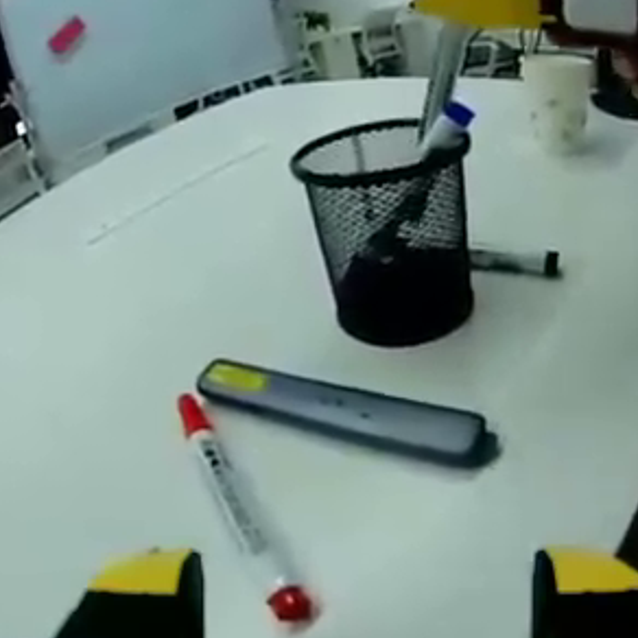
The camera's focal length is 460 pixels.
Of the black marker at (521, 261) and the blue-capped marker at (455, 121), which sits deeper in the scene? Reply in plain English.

The black marker is more distant.

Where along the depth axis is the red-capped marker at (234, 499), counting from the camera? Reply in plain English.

Close to 17.2 cm.

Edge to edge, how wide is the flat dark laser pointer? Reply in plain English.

About 2.5 cm across.

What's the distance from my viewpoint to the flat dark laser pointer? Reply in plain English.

I'd estimate 19.9 cm.

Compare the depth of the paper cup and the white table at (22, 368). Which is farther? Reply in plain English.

the paper cup

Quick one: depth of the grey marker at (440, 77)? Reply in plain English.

Maybe 19.2 cm.

